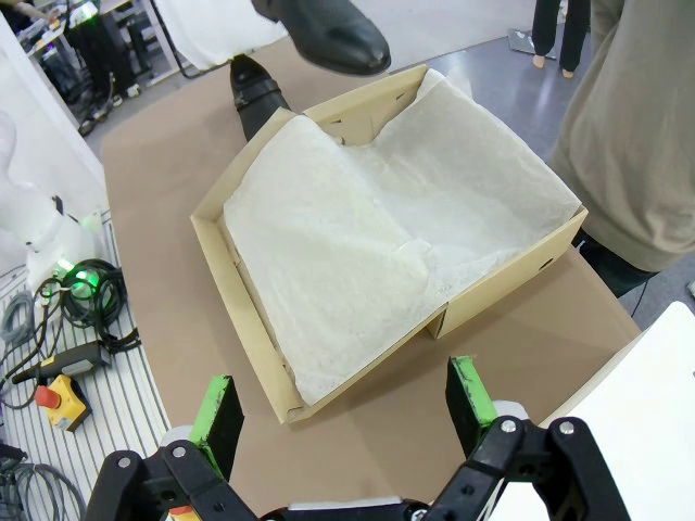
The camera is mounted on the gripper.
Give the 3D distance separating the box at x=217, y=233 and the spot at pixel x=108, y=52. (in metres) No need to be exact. 2.70
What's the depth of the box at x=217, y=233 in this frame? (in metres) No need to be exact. 0.56
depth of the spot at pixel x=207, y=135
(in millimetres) 694
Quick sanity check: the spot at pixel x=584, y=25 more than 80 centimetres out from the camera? yes
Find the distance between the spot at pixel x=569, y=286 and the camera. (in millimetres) 473
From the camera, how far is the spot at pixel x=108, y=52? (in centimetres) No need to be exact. 217
